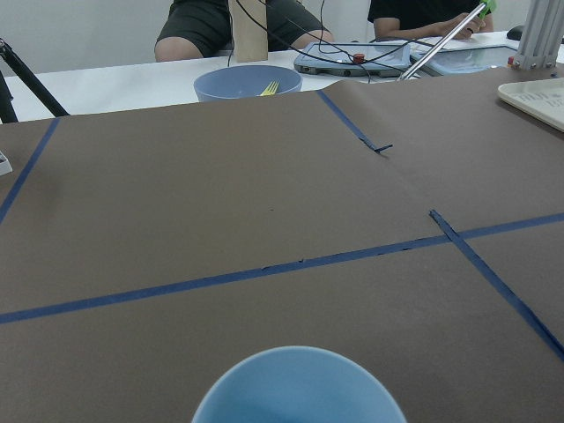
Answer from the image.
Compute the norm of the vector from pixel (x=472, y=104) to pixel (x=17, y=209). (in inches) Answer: approximately 23.4 inches
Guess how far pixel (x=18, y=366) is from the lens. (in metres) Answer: approximately 0.261 metres
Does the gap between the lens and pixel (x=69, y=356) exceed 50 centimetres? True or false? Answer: false
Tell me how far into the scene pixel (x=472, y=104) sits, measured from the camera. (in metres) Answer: approximately 0.597 metres
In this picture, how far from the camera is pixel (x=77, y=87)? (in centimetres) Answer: approximately 103.7 centimetres
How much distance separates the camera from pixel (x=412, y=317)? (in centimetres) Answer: approximately 28.2 centimetres
